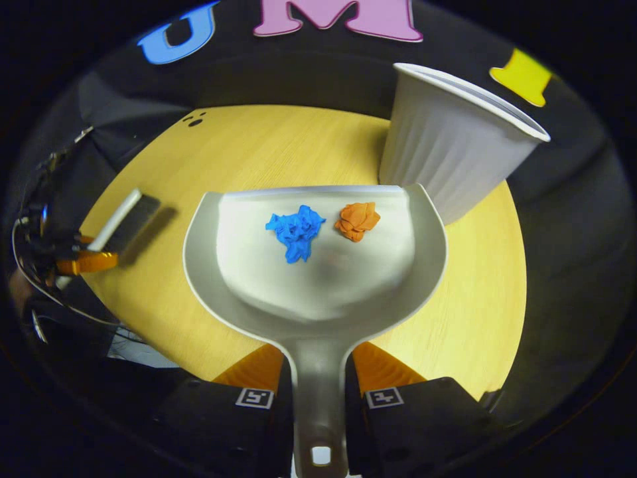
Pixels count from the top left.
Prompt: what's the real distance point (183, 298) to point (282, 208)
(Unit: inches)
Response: My estimate is 6.3 inches.

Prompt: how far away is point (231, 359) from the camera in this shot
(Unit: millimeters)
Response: I'd estimate 163 millimeters.

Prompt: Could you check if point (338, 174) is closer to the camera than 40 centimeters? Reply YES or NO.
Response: YES.

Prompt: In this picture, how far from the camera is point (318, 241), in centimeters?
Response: It's about 16.7 centimeters away.

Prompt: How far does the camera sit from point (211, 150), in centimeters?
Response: The camera is 31.2 centimeters from point (211, 150).

